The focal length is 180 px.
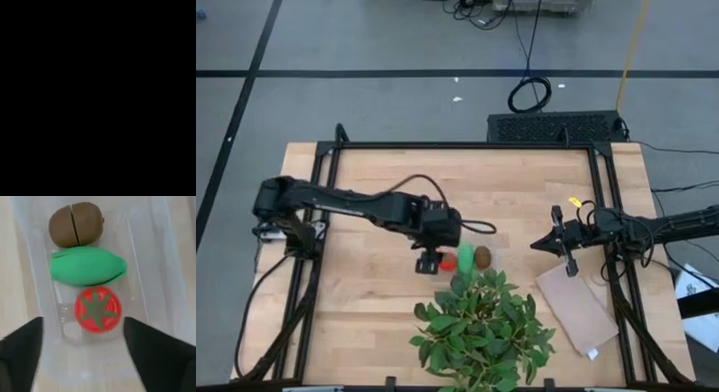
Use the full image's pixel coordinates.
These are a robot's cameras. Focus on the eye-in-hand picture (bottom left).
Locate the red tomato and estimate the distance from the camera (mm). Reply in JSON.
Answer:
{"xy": [97, 308], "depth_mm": 200}

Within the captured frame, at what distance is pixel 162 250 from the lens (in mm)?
245

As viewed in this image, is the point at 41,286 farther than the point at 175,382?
Yes

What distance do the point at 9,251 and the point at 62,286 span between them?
0.295ft

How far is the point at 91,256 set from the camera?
19.8 cm

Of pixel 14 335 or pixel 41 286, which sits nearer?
pixel 14 335

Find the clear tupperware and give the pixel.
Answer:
(57, 305)

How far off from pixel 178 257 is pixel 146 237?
0.048m

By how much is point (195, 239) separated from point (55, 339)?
225 mm

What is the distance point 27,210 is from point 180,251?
8.32 inches

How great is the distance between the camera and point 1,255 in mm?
229

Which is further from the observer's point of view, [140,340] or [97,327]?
[97,327]

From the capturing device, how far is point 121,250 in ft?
0.792

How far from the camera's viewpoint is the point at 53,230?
0.198 metres

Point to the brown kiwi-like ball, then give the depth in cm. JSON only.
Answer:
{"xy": [75, 224], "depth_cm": 19.3}

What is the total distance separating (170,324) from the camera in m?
0.245

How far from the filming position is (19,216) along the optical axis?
23.1 cm

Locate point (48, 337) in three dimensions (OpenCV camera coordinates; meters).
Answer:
(-0.068, 0.059, 0.233)

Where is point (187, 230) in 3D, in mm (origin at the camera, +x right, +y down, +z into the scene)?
(112, -82, 247)

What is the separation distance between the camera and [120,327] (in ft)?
0.790
